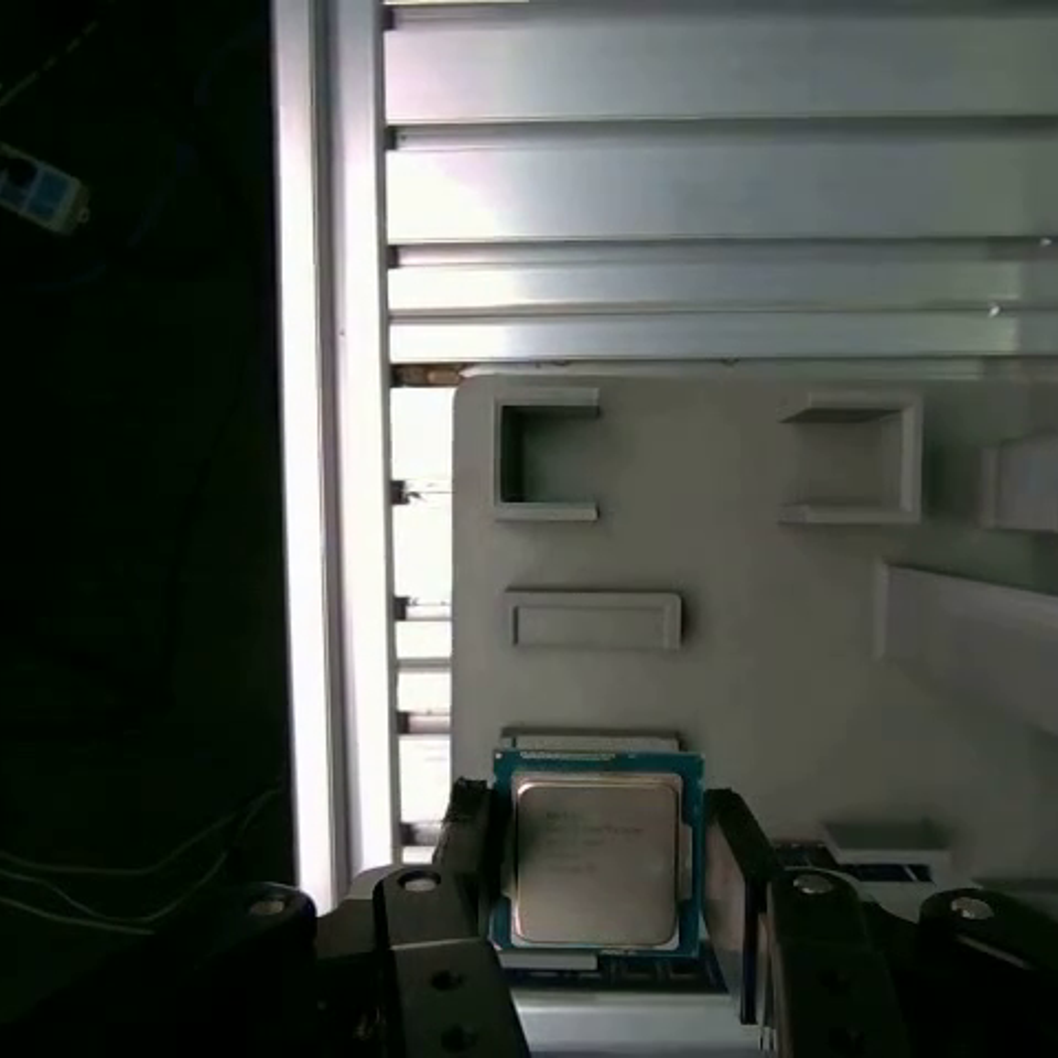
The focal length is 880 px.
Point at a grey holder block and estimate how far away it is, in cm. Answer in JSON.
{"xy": [860, 435], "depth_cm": 28.6}
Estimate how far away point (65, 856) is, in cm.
117.8
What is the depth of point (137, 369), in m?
1.130
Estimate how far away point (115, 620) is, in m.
1.152
